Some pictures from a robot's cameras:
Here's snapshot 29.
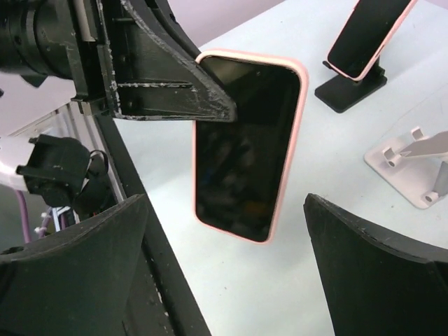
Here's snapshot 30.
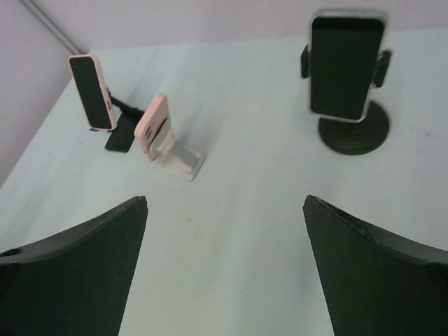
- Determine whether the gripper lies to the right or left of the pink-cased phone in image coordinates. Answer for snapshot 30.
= right
